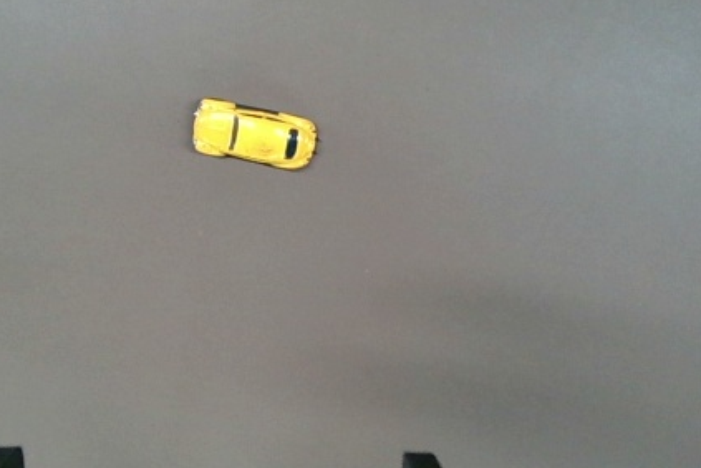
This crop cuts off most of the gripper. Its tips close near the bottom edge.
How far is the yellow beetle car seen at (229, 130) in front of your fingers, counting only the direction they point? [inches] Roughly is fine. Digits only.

16

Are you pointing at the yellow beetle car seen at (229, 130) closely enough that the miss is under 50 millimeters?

No

